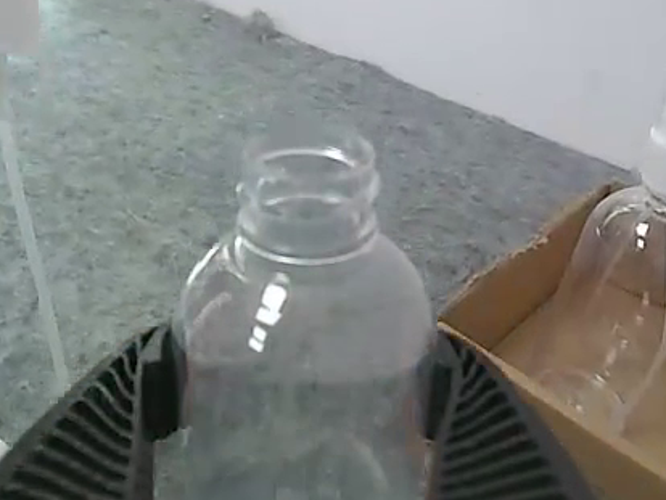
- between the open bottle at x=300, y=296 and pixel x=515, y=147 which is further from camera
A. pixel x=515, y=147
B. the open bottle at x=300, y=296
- A. pixel x=515, y=147
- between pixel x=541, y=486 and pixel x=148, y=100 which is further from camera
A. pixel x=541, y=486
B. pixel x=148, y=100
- B. pixel x=148, y=100
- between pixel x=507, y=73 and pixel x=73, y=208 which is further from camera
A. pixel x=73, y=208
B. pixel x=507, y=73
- B. pixel x=507, y=73
